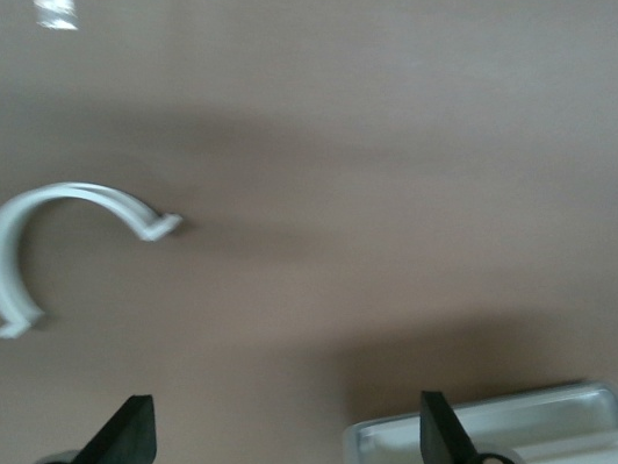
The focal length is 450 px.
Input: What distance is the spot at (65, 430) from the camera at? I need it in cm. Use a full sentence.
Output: From where the picture was taken, the spot at (65, 430) is about 48.5 cm away.
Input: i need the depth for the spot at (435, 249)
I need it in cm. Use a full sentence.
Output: In camera coordinates, the spot at (435, 249) has a depth of 42.8 cm.
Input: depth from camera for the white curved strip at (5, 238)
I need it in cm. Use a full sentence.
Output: The distance from the camera to the white curved strip at (5, 238) is 40.4 cm.
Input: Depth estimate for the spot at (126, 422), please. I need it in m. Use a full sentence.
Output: The camera is separated from the spot at (126, 422) by 0.131 m.
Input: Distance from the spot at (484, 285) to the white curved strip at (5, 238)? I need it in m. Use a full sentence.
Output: The straight-line distance between the white curved strip at (5, 238) and the spot at (484, 285) is 0.449 m.
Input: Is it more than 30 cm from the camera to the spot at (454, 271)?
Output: yes
